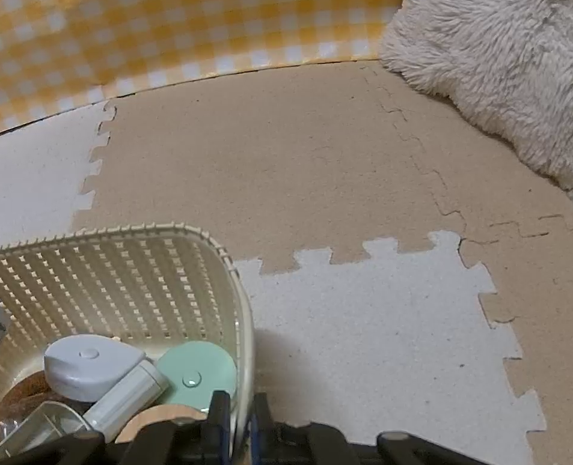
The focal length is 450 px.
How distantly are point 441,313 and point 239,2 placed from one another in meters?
0.363

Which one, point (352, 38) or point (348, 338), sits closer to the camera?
point (348, 338)

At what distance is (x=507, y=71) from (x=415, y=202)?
0.138 meters

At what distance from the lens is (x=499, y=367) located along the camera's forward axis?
236 millimetres

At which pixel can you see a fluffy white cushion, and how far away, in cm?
(564, 44), 26.6 cm

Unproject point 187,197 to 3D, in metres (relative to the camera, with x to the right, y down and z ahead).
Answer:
(-0.079, -0.029, 0.355)

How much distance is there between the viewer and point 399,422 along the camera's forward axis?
0.221m

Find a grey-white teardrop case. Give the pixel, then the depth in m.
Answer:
(89, 366), 0.212 m

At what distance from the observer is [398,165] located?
1.183 ft

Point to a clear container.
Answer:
(41, 429)

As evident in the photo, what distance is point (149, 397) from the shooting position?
208mm

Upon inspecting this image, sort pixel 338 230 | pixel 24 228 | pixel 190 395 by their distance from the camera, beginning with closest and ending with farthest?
pixel 190 395 → pixel 338 230 → pixel 24 228

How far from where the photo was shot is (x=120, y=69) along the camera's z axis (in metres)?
0.465

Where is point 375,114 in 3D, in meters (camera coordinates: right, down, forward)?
(0.086, -0.114, 0.414)

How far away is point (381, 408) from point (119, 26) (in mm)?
432

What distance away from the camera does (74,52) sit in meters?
0.426

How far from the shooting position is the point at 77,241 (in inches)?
7.50

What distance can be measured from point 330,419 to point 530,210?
0.747 feet

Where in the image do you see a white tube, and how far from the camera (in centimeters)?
[125, 399], 20.1 centimeters

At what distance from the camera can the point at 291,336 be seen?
262 mm

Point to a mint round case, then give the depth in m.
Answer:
(198, 372), 0.222 m
